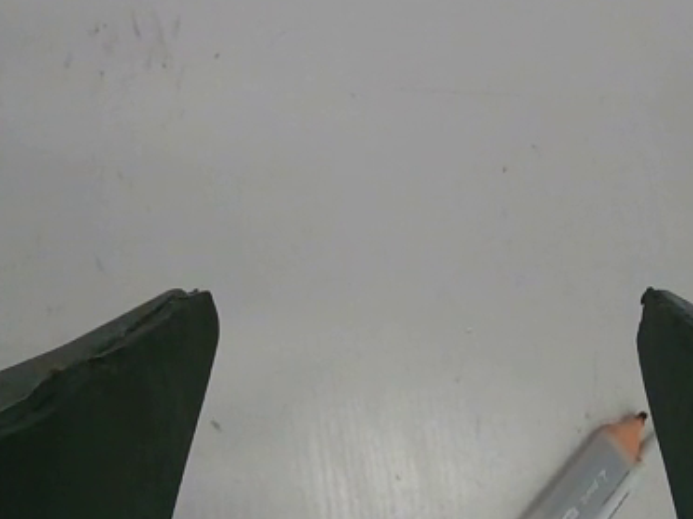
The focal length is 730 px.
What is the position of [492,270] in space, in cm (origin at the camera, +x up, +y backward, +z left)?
(-0.6, -39.7, -8.1)

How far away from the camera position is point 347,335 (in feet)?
1.207

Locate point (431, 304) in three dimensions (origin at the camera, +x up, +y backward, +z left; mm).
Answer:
(-23, -383, -45)

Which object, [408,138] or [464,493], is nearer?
[464,493]

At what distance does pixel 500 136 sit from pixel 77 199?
0.754 ft

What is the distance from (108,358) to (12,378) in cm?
1.3

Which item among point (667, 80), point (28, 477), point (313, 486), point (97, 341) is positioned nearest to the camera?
point (28, 477)

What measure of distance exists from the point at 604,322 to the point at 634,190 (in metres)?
0.089

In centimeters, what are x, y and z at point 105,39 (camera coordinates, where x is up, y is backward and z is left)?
(11.2, -37.6, 12.1)

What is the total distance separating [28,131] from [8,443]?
0.304m

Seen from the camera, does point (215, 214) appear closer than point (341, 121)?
Yes

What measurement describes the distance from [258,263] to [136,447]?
0.819 feet

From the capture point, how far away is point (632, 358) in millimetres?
404

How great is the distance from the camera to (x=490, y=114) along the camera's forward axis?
1.385 ft

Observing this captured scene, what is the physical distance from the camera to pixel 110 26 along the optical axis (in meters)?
0.379

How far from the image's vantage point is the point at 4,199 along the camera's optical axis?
1.132 ft

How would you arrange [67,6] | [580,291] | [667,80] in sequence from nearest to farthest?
1. [67,6]
2. [580,291]
3. [667,80]

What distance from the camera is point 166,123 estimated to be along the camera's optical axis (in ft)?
1.223

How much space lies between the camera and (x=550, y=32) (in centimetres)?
45.0

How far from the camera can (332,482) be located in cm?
34.8

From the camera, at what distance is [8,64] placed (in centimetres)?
36.1

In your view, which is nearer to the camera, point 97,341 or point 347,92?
point 97,341

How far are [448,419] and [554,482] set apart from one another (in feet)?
0.217
